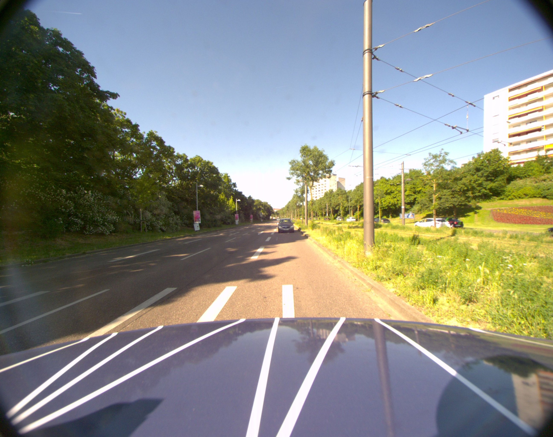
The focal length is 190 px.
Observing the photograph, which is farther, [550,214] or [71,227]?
[550,214]

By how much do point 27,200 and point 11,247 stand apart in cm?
379

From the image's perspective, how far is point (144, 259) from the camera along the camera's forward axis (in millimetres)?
8890

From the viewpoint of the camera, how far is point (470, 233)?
13733 millimetres

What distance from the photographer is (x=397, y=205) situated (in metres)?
46.5

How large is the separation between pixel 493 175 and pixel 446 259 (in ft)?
169

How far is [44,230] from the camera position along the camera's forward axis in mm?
11484

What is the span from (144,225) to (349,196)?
1395 inches

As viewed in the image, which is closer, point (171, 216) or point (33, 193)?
point (33, 193)

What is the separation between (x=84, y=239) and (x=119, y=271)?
411 inches

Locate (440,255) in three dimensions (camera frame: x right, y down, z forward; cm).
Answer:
(501, 106, 597)

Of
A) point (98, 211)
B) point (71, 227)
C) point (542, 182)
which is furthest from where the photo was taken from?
point (542, 182)

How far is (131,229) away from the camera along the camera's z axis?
17.6 metres

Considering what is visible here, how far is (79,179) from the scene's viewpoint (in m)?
13.5

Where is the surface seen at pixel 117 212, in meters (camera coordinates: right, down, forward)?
(-14.62, -0.75, 17.68)

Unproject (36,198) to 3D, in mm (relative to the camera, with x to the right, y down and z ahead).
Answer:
(-15022, -1358, 12101)

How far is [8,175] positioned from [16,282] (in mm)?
6186

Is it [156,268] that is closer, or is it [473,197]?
[156,268]

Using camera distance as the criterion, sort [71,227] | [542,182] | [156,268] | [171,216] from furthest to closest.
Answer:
[542,182]
[171,216]
[71,227]
[156,268]

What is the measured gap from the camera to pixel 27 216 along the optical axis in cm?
1174

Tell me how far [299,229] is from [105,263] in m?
19.5

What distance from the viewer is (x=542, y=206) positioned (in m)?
29.5

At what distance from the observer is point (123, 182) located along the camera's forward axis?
21.0 m
